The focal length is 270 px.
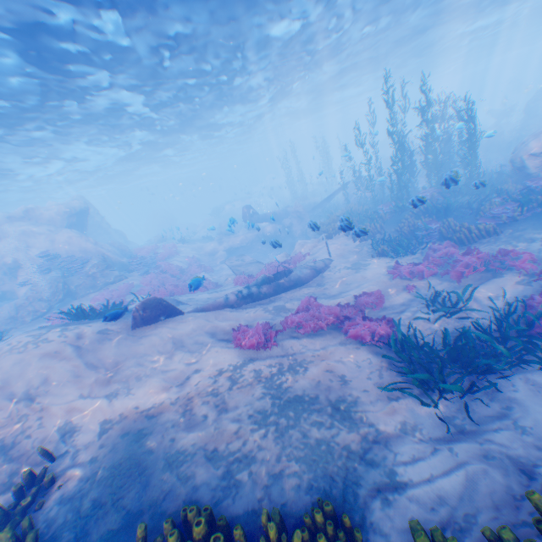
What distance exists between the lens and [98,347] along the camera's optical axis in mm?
8359

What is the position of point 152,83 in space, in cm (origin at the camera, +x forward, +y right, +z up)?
(1680, -737, 1163)

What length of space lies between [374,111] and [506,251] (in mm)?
84821

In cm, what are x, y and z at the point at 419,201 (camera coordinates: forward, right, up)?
(909, 498, 231)

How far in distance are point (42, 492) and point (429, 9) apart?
31758 millimetres

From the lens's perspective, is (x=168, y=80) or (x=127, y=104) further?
(x=127, y=104)

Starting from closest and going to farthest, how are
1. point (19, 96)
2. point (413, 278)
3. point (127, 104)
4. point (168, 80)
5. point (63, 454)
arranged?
point (63, 454)
point (413, 278)
point (19, 96)
point (168, 80)
point (127, 104)

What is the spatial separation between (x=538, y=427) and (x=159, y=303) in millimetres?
10279

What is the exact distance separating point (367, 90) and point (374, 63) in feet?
49.2

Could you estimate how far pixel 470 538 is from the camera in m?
3.56

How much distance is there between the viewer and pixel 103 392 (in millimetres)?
7199

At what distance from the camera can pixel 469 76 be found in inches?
2761

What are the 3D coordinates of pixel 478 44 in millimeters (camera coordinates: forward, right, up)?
(36219, 27673, 30277)

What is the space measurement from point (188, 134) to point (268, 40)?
62.1ft

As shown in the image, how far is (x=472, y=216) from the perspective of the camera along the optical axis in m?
13.4

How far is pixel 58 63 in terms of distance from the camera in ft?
39.5

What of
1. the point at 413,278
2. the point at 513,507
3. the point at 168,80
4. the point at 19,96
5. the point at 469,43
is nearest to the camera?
the point at 513,507

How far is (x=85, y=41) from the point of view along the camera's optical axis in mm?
11305

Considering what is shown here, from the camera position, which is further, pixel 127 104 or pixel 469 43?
pixel 469 43

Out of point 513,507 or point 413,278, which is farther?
point 413,278

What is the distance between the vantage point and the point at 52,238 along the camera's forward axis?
2098cm

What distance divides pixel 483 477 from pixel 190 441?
524 centimetres

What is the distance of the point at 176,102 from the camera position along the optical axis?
21.3m
